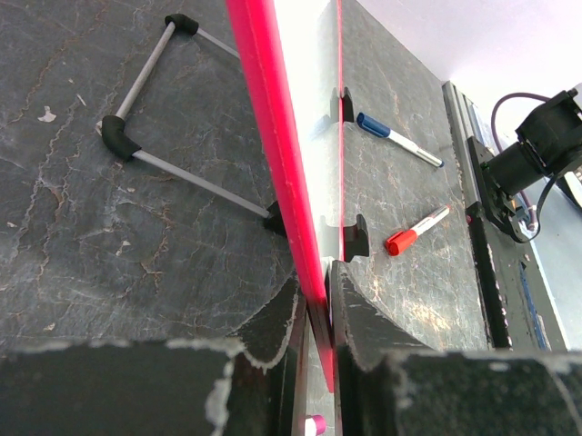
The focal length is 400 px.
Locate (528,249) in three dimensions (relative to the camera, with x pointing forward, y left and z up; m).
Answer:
(0.507, -0.324, -0.043)

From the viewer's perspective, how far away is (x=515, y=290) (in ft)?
1.352

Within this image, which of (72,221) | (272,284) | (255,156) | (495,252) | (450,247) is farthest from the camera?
(495,252)

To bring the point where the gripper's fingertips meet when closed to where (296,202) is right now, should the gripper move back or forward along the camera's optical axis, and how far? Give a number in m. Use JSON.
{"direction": "back", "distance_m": 0.068}

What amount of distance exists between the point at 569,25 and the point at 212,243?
79.3 cm

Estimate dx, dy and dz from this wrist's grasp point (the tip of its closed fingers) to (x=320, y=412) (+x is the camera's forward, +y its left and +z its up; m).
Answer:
(0.050, -0.004, -0.081)

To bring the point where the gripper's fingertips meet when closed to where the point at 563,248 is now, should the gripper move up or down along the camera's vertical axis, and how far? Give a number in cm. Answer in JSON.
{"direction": "down", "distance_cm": 3.2}

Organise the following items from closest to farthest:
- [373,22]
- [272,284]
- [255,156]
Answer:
1. [272,284]
2. [255,156]
3. [373,22]

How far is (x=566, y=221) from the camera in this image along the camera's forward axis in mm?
733

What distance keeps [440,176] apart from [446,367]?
18.38 inches

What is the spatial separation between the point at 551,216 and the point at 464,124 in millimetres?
248

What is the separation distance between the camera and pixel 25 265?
0.531 feet

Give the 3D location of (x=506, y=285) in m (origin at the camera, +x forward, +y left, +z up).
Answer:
(0.407, -0.235, -0.074)

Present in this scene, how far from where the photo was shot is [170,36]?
0.295 m

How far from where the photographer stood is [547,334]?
395mm

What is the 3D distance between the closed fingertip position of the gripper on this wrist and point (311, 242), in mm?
59

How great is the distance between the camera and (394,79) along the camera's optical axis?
1.833ft

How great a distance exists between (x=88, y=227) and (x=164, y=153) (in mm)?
67

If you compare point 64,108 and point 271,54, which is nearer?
point 271,54

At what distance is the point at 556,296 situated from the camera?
1.585 ft

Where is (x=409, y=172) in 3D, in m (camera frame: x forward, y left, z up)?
(0.418, -0.129, 0.050)

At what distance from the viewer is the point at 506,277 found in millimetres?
416

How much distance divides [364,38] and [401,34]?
0.616ft

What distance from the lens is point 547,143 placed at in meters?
0.467

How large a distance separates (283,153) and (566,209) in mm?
934

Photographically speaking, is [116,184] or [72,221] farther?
[116,184]

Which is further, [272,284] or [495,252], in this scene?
[495,252]
